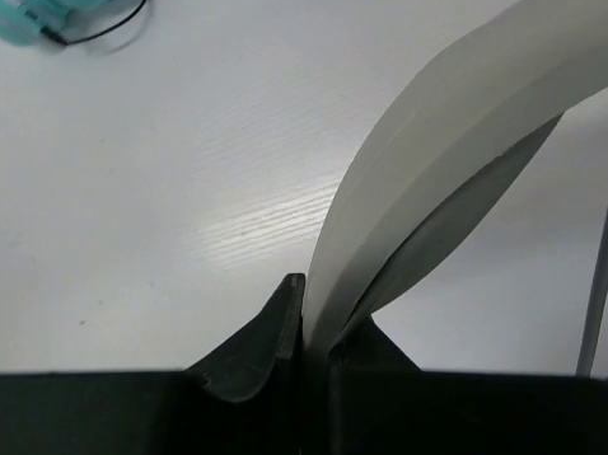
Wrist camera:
Operator: Give the pixel coordinates of the white table. Answer "skip" if you can't see it.
Robot: (127, 178)
